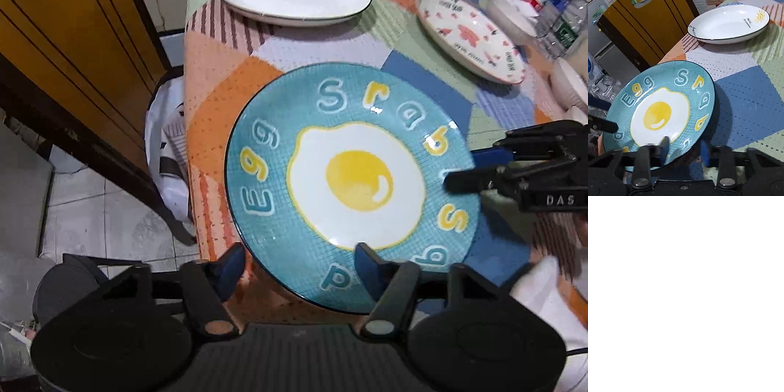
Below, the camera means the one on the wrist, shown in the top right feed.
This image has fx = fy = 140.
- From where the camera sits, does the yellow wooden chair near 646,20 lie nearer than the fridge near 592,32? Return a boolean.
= True
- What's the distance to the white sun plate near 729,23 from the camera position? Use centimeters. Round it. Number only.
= 34
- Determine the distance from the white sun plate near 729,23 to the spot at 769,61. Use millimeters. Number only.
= 184
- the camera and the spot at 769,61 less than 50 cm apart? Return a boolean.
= True
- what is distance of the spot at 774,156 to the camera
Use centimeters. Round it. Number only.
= 13
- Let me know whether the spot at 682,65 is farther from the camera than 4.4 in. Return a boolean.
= True
